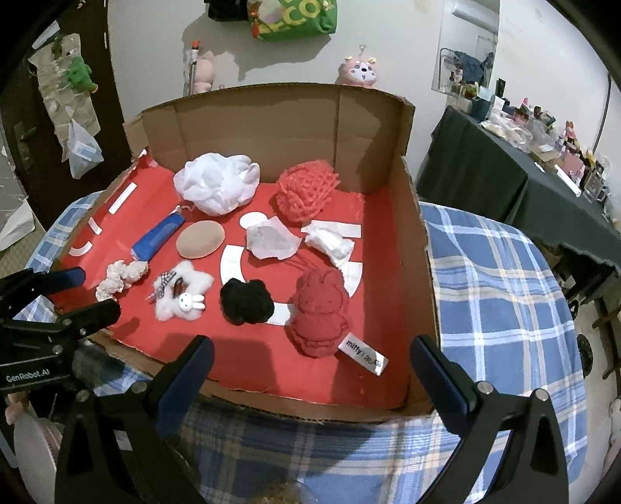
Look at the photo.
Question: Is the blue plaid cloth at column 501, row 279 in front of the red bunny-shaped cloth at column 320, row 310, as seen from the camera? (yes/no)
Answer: No

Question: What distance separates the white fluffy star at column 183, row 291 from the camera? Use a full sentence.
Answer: Seen from the camera, the white fluffy star at column 183, row 291 lies at a depth of 18.8 cm.

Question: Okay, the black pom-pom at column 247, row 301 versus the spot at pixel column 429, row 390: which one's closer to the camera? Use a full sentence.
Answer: The nearer to the camera, of the black pom-pom at column 247, row 301 and the spot at pixel column 429, row 390, is the spot at pixel column 429, row 390.

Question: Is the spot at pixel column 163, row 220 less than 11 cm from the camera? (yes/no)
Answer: No

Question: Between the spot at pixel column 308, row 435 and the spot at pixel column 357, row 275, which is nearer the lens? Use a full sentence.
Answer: Depth-wise, of the spot at pixel column 357, row 275 and the spot at pixel column 308, row 435, the nearer is the spot at pixel column 308, row 435.

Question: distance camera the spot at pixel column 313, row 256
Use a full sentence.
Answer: In camera coordinates, the spot at pixel column 313, row 256 has a depth of 23.1 cm.

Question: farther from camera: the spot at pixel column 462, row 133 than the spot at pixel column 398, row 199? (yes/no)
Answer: Yes

